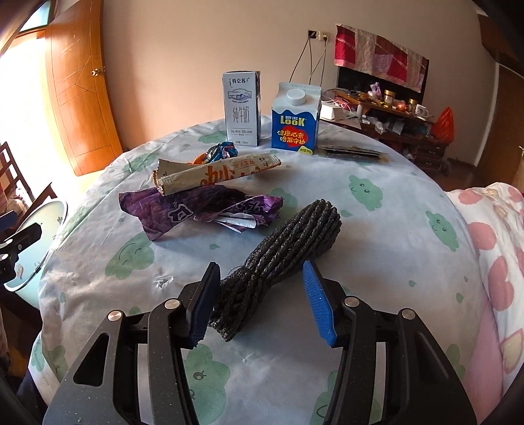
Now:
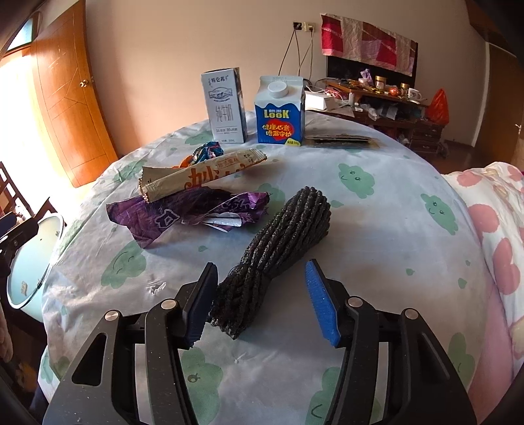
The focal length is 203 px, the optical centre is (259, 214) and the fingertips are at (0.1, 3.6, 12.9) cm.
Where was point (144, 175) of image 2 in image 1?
[160, 167]
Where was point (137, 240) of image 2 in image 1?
[146, 232]
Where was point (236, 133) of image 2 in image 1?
[251, 136]
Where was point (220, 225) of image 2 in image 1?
[233, 225]
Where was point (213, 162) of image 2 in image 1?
[229, 162]
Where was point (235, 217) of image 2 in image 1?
[249, 218]
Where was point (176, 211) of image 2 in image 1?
[190, 207]
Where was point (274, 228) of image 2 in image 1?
[284, 238]
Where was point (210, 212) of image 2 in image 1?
[224, 211]
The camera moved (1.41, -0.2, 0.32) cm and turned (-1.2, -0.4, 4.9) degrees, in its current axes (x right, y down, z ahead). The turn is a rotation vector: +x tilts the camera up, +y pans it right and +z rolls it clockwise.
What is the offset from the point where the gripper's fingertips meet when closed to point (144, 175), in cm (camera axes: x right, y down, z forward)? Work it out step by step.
Match in image 1: (160, 167)
Lens distortion: too large to triangulate
Estimated depth ≈ 17.6 cm
Right of the camera ≈ -11.5 cm
Down from the camera ≈ -4.0 cm
Offset = (right, down, depth) − fingertips = (-11.5, -4.0, 17.6) − (0.1, 3.6, 12.9) = (-11.6, -7.6, 4.7) cm
Would the fingertips close on that exact spot? no
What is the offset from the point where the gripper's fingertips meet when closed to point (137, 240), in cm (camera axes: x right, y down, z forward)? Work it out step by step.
Match in image 1: (146, 232)
Lens distortion: too large to triangulate
Estimated depth ≈ 17.4 cm
Right of the camera ≈ -12.1 cm
Down from the camera ≈ 2.6 cm
Offset = (right, down, depth) − fingertips = (-12.1, 2.6, 17.4) − (0.1, 3.6, 12.9) = (-12.2, -1.0, 4.5) cm
Would the fingertips close on that exact spot? no
